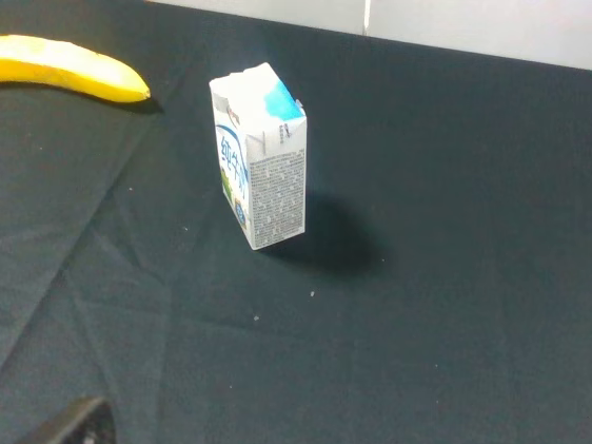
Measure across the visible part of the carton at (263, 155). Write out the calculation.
Physical span ≈ 12.4 cm
Opposite edges: (253, 67), (274, 244)
Span in the image = √((274 − 253)² + (244 − 67)²) = 178 px
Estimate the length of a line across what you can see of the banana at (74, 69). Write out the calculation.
Physical span ≈ 3.8 cm
Opposite edges: (71, 89), (78, 46)
Span in the image = √((78 − 71)² + (89 − 46)²) = 44 px
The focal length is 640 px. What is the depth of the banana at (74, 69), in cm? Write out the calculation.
Distance from the camera = focal length × physical span ÷ span in the image = 640 × 3.8 ÷ 44 = 55.3 cm
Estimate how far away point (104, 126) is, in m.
0.540
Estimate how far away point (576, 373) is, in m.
0.423
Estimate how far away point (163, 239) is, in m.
0.468
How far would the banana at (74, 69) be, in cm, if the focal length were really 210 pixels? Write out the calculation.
Distance from the camera = focal length × physical span ÷ span in the image = 210 × 3.8 ÷ 44 = 18.1 cm
